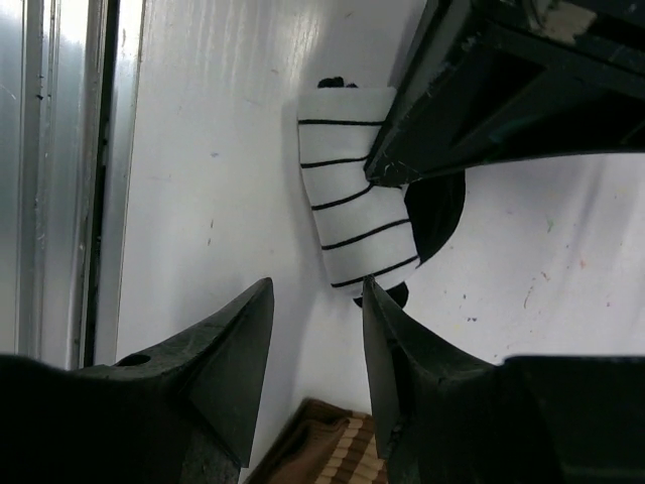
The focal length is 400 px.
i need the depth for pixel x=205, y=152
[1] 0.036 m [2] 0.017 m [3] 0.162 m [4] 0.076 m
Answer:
3
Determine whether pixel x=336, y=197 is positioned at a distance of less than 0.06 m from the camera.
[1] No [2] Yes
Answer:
1
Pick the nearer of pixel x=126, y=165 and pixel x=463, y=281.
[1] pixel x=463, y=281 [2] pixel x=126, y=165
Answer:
2
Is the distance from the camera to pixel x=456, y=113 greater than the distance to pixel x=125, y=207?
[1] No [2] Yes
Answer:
1
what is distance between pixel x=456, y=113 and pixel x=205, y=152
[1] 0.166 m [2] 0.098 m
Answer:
2
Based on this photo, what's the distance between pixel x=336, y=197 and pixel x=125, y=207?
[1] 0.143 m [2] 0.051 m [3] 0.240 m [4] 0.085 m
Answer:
4
